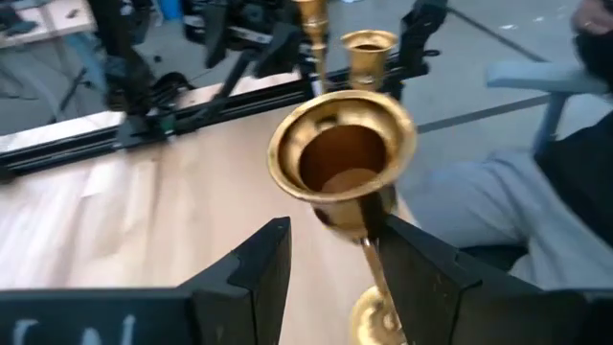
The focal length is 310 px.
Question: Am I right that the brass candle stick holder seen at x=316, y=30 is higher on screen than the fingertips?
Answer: yes

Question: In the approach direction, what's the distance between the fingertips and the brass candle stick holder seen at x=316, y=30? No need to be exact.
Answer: 200mm

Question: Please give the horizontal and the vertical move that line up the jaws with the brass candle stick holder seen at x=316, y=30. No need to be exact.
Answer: left by 4mm and up by 82mm

